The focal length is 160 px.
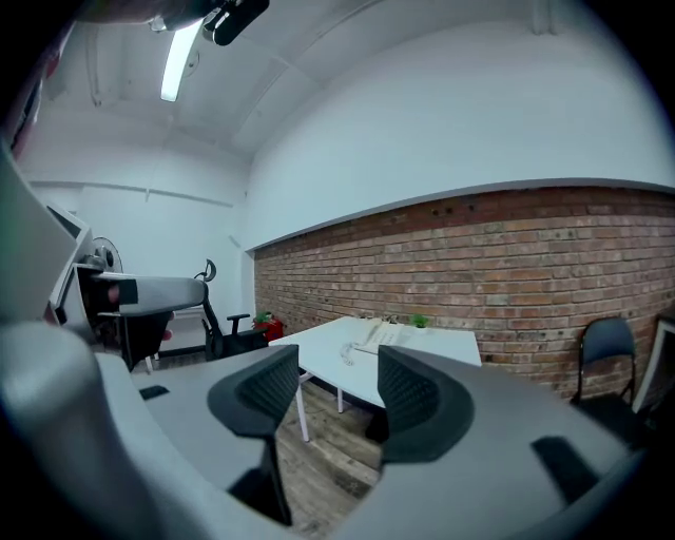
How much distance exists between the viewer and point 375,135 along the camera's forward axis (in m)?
0.823

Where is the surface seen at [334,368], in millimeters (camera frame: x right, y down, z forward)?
(-7, 327, 462)

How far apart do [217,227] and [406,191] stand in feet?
7.672

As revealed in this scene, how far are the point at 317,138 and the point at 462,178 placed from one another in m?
1.211

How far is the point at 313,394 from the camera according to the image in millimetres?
1097

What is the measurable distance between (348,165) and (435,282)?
90.1 cm

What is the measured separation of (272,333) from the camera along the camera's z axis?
1.530 m

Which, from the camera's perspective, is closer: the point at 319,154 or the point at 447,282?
the point at 447,282

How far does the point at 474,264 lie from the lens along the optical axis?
2.067ft

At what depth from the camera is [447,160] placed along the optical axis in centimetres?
58.2

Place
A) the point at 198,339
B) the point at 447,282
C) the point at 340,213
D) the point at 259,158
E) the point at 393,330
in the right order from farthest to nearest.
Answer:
1. the point at 259,158
2. the point at 198,339
3. the point at 340,213
4. the point at 447,282
5. the point at 393,330

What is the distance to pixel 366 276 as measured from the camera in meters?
1.018

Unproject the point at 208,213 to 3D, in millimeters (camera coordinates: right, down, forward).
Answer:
(-1785, -745, 1791)

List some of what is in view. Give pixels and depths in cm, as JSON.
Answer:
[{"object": "table", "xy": [338, 364], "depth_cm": 49.0}, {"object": "telephone", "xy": [382, 336], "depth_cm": 60.3}]

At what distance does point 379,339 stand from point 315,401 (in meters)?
0.934

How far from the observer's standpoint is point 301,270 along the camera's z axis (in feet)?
4.771

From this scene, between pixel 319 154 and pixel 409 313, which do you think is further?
pixel 319 154

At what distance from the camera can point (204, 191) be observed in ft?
5.702
